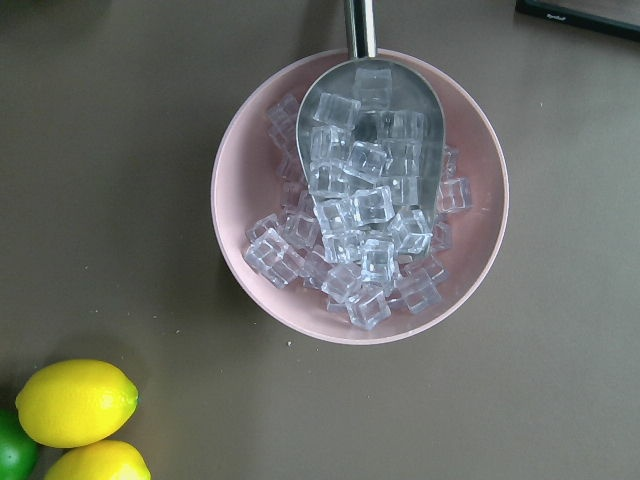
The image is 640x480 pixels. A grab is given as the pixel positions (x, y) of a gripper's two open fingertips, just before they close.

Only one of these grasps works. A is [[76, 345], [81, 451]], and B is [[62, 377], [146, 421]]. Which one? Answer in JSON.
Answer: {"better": "A", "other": "finger_hits_object"}

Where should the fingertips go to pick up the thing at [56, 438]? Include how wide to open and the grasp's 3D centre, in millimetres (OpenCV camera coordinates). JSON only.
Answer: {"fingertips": [[80, 349], [80, 448]], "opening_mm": 81, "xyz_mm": [-194, 130, 373]}

